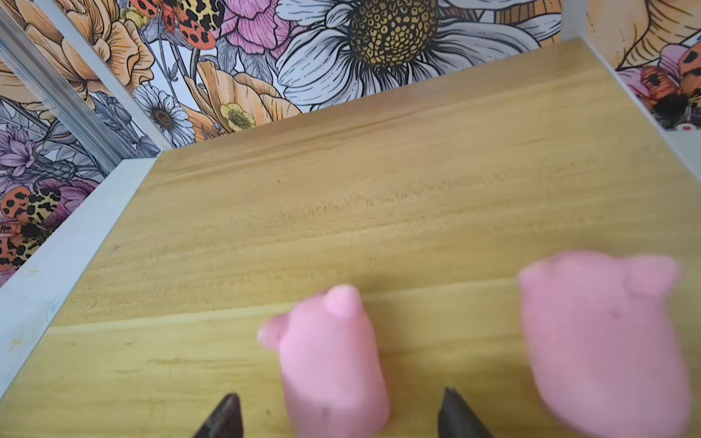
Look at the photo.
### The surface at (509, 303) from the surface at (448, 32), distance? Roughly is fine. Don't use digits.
thirteen inches

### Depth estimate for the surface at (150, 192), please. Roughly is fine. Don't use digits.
ten inches

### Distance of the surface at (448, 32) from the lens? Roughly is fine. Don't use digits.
fourteen inches

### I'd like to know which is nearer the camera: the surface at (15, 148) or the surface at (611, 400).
the surface at (611, 400)

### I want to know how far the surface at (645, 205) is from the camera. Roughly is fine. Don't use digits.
five inches

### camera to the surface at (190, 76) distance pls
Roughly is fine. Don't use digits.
twenty-one inches

